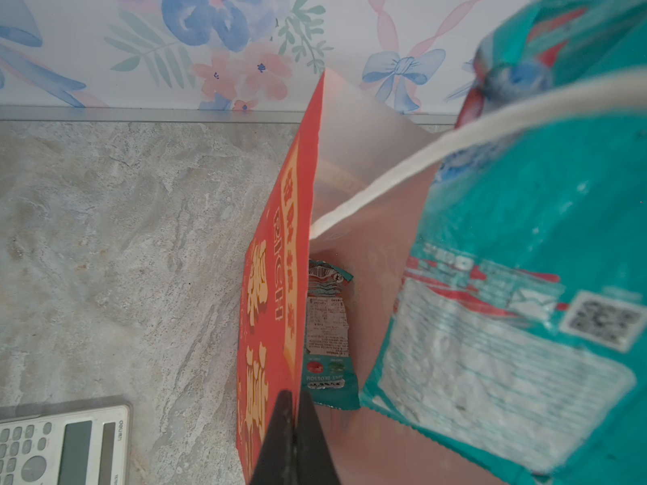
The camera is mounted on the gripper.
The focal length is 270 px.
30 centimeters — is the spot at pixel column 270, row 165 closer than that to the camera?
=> No.
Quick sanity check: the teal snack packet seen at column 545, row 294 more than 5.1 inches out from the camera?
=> No.
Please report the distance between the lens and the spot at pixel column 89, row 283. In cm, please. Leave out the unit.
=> 28.8
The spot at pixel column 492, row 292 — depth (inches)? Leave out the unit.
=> 3.0
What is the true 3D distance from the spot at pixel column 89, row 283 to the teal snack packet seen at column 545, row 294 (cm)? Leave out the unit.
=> 39.3
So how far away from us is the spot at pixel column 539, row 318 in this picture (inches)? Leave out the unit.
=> 2.8
